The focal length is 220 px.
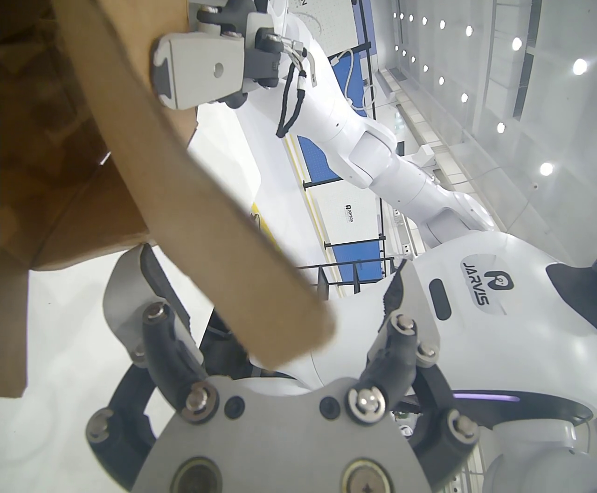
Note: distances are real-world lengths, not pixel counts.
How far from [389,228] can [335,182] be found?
1.624 m

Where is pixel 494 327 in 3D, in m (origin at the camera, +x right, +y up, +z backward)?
(0.265, -0.098, -0.267)

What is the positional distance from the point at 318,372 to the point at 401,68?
7474mm

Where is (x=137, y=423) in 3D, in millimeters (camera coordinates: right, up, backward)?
(-47, -55, -67)

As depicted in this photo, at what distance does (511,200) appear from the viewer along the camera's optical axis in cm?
346.8

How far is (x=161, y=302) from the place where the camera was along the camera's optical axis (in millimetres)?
77

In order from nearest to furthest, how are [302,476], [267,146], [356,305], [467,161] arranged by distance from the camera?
[302,476]
[356,305]
[267,146]
[467,161]

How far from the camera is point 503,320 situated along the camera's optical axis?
0.264 m

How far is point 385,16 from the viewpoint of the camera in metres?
4.647

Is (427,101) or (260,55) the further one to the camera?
(427,101)

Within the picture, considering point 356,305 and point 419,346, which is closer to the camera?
point 419,346

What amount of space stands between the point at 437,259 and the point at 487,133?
5.187m

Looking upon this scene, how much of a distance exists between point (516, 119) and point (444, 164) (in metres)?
1.513

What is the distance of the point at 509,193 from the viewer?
3490mm

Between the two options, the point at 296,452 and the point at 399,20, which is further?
the point at 399,20

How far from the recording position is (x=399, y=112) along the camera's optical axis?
5.177 metres

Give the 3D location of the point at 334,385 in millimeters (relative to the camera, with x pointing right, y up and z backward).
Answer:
(14, -38, -62)

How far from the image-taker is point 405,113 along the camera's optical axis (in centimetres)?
516.1

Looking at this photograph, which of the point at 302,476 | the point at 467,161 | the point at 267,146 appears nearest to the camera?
the point at 302,476

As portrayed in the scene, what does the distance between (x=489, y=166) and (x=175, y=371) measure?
5.456 m

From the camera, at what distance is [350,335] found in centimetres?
43.8

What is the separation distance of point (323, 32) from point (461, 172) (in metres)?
3.952

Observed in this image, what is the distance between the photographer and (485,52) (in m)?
3.246
